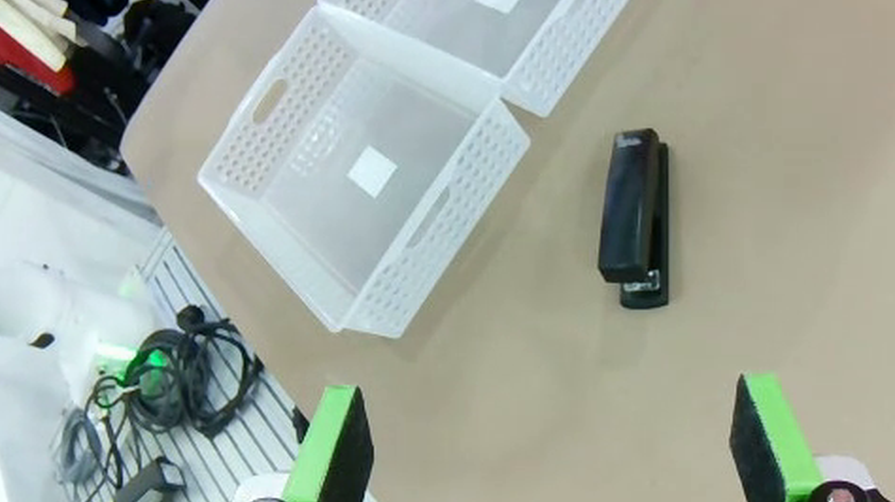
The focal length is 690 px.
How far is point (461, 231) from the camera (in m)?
0.529
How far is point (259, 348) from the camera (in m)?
0.601
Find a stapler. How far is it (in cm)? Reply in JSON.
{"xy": [635, 217], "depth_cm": 42.1}
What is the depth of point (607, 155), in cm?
51.1
